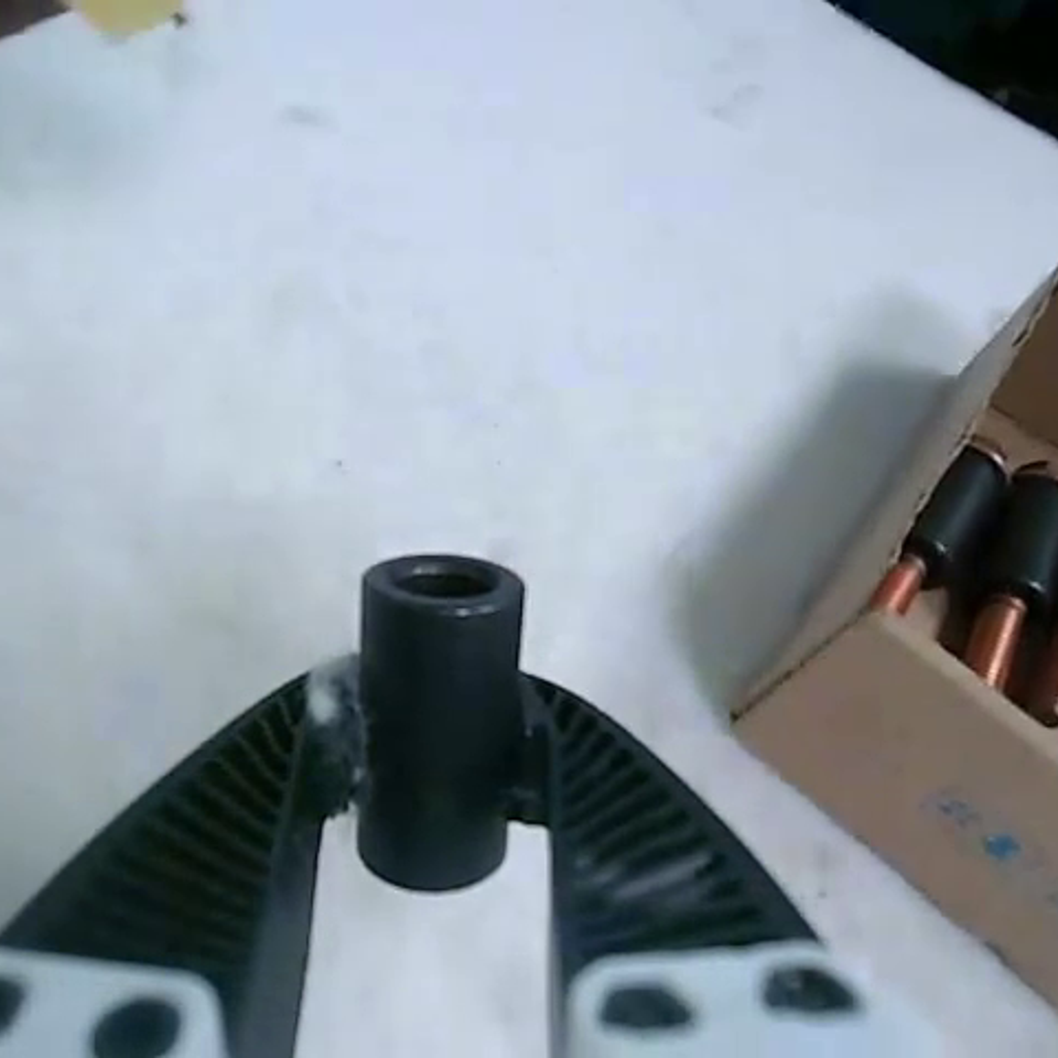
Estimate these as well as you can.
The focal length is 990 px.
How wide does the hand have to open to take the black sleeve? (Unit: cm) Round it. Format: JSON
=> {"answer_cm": 2}
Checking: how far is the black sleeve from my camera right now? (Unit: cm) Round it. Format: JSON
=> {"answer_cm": 12}
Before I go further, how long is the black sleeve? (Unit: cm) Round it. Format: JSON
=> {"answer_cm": 4}
